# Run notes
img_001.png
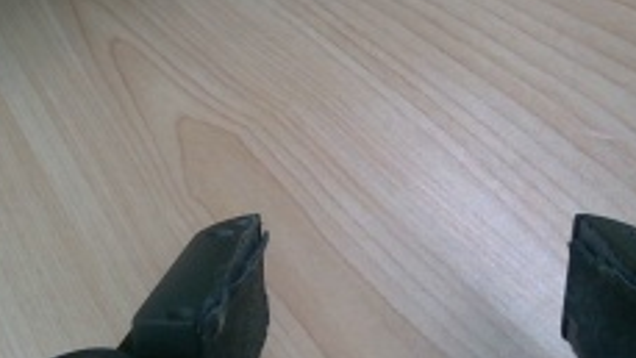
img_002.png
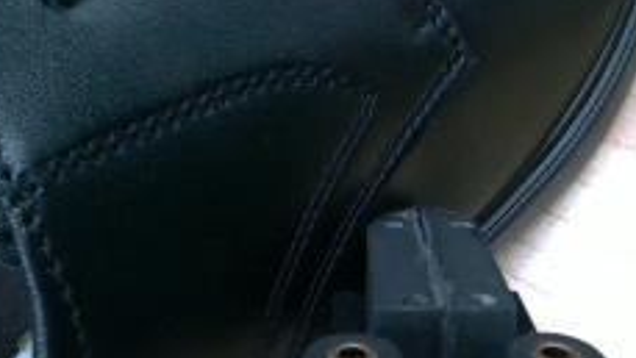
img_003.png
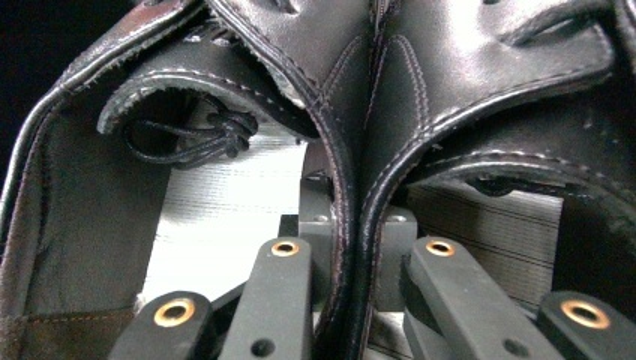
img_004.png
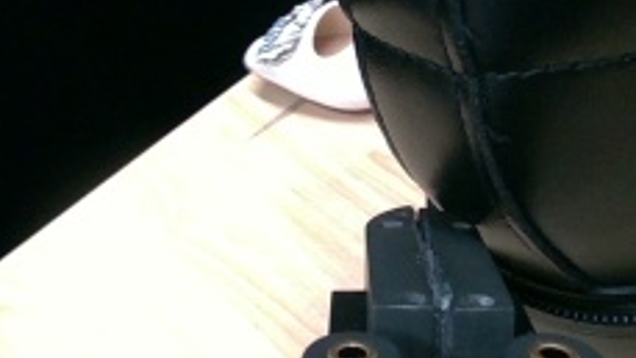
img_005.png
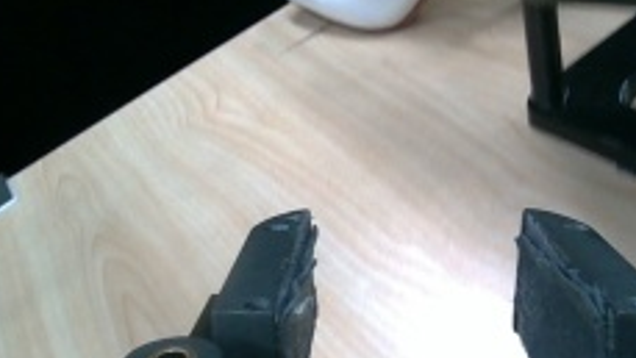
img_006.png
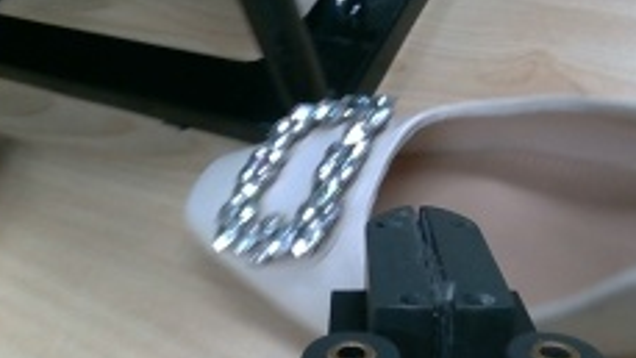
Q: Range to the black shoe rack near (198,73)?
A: around 0.246 m
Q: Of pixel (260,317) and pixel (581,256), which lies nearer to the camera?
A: pixel (581,256)
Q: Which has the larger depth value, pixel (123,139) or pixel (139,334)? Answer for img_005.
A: pixel (123,139)
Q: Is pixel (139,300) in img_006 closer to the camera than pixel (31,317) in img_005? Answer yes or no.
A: yes
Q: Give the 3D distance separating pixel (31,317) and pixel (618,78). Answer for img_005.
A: around 0.351 m
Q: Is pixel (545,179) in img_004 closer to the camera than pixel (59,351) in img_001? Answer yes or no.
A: yes
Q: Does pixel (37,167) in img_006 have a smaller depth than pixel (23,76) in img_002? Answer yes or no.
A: no
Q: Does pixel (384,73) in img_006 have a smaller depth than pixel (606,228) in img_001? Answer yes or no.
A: no
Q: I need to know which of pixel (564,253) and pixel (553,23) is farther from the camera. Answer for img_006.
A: pixel (553,23)
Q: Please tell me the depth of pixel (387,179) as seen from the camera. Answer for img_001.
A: around 0.168 m
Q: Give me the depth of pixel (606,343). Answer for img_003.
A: around 0.052 m
